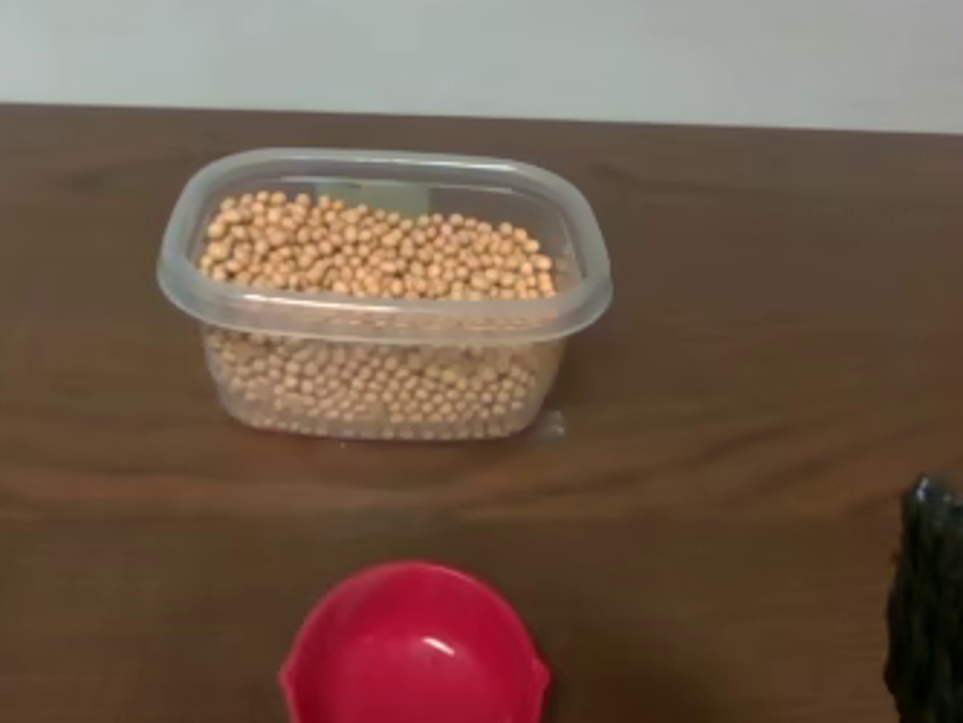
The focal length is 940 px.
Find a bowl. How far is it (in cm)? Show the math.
Pixel: (414, 672)
Opposite edges: (281, 673), (548, 673)
Span in the image = 548 - 281 = 267 px
Real span ≈ 6.7 cm
Distance = focal length · real span / span in the image = 940 · 6.7 / 267 = 23.6 cm
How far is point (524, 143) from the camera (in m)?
0.599
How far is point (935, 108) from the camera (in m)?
0.652
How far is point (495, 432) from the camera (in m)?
0.351
